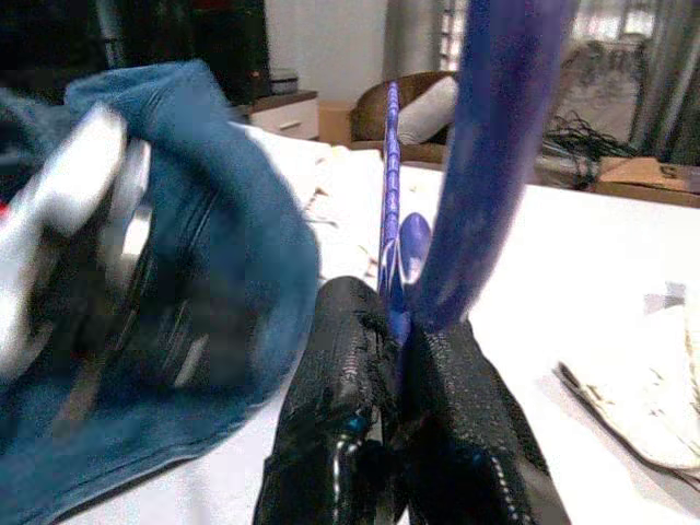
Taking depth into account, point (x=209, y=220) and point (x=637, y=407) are 10.2 inches apart.
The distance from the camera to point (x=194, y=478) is 8.7 inches.
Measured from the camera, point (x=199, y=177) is 9.8 inches away.
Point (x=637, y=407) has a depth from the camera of 9.7 inches.
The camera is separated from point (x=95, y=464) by 8.7 inches.
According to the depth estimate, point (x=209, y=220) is 9.6 inches from the camera.
